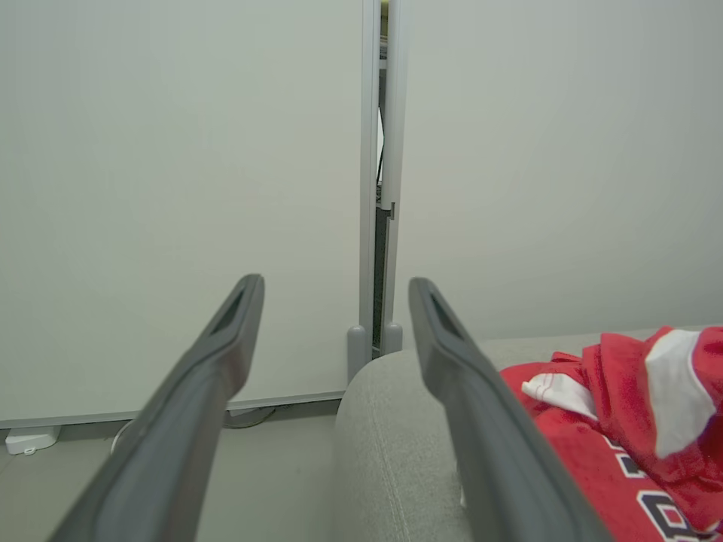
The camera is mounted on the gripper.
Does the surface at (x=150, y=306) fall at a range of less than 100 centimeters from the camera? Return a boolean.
True

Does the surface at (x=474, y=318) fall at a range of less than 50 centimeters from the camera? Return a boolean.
False

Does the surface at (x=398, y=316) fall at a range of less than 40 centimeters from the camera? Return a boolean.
False

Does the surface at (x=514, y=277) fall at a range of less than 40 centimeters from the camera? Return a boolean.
False

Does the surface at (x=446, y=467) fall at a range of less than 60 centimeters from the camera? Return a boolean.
True

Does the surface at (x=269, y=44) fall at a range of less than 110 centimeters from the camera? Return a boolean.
True

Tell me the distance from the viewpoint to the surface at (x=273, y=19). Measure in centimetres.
Roughly 56.9 centimeters.

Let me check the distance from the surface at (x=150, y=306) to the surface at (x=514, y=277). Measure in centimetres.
Roughly 74.7 centimeters.

